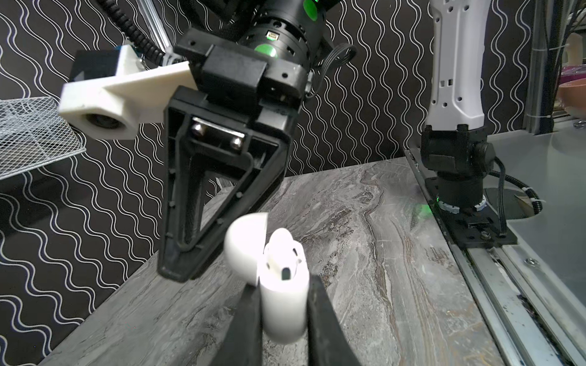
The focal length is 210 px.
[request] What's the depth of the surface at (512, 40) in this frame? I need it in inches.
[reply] 18.6 in
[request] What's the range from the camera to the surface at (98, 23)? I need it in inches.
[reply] 22.0 in
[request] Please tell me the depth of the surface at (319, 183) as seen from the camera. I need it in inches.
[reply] 25.5 in
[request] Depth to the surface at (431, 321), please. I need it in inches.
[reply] 10.2 in
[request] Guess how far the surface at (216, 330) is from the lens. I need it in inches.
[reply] 13.2 in
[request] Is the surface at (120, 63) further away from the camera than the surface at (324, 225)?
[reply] No
